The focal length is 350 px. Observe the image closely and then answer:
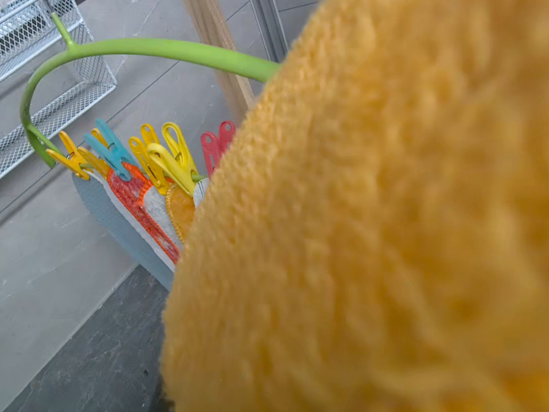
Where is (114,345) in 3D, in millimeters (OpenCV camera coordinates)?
(-241, 198, 490)

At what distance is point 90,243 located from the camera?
545 millimetres

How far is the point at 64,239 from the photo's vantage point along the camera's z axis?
511 mm

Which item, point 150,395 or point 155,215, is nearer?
point 155,215

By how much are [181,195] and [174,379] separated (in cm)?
20.5

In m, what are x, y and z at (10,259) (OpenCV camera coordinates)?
(-0.398, 0.078, 0.451)

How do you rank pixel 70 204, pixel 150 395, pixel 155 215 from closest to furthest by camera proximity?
pixel 155 215, pixel 150 395, pixel 70 204

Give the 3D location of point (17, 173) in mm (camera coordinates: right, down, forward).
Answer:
(-381, -45, 442)

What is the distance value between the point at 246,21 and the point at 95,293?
60.1 cm

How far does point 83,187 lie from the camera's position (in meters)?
0.37

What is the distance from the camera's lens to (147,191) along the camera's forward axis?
0.939ft

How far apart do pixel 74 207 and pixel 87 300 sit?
0.16 metres

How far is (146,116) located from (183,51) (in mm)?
478

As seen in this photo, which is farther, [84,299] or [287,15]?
[287,15]

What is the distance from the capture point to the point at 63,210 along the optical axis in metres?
0.50

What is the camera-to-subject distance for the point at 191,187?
260 millimetres

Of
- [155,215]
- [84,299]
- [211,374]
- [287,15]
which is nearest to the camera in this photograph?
[211,374]

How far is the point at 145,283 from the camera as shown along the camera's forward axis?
56.1 cm

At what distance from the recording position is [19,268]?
46.3 cm

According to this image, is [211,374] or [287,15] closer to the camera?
[211,374]

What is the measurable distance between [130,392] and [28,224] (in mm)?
278

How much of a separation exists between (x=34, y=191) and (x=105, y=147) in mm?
303

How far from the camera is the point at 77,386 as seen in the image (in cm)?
45.8
